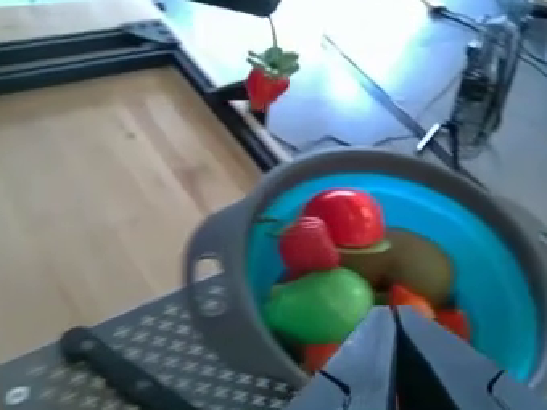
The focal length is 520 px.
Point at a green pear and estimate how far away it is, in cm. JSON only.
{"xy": [320, 304], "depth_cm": 28.6}
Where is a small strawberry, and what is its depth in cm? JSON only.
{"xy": [306, 248], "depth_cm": 29.2}
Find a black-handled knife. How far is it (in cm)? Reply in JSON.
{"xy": [132, 381], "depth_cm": 28.7}
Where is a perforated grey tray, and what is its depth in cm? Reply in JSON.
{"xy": [57, 401], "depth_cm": 28.0}
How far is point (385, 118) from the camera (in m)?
2.276
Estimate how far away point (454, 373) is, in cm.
7.3
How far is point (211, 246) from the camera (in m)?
0.274
